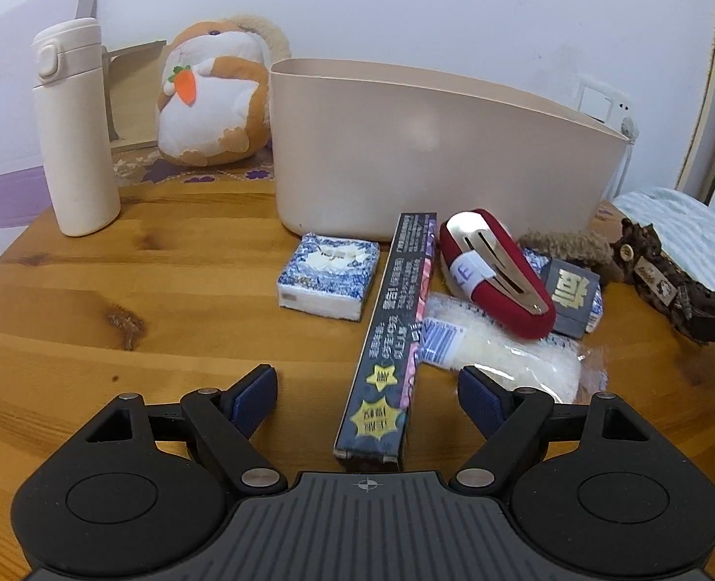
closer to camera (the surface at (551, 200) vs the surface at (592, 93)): The surface at (551, 200)
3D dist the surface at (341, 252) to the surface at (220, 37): 27.8 cm
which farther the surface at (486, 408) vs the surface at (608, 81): The surface at (608, 81)
